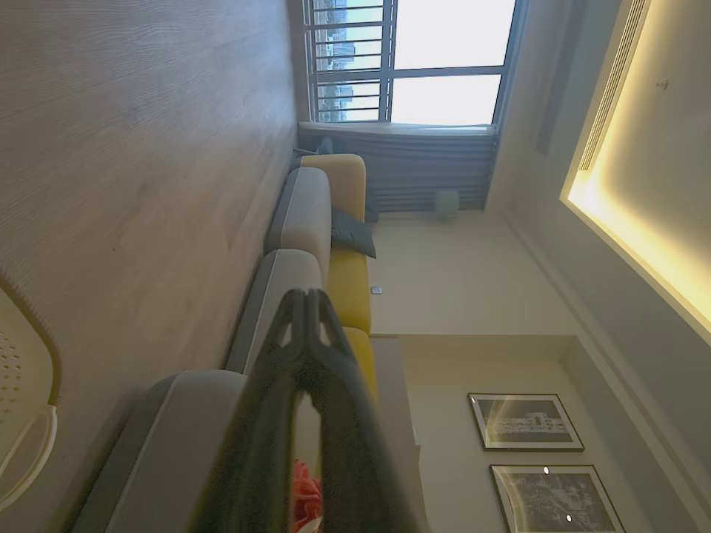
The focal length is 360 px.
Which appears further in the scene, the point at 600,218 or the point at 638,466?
the point at 600,218

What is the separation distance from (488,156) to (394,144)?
109.1 centimetres

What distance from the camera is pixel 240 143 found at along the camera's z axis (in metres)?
1.651

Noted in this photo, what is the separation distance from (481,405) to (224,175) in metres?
2.484

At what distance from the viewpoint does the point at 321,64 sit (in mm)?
3679

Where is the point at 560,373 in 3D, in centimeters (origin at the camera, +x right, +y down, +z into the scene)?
(166.7, 87.7, 315.8)

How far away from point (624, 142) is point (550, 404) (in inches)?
90.45

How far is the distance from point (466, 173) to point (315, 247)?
2.761 metres

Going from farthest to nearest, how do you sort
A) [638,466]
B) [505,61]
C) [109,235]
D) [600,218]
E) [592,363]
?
[505,61] > [600,218] > [592,363] > [638,466] > [109,235]

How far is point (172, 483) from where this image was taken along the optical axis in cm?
58.9

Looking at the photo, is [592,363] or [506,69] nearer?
[592,363]

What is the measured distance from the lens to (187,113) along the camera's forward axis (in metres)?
1.071

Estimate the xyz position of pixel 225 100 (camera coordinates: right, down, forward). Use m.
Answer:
(-0.544, -0.697, 1.430)

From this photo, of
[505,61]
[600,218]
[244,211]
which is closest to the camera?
[244,211]

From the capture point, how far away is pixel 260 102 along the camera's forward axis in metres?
2.052

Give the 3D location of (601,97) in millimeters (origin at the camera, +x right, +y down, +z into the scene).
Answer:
(2106, -1464, 3234)

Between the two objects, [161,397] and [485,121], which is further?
[485,121]

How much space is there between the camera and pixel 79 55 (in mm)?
598

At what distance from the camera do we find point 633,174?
3.180m

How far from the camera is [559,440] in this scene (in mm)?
2620

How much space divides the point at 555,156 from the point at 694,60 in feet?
4.754

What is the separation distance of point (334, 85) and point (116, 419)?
12.805 ft

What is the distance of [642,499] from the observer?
2272 millimetres
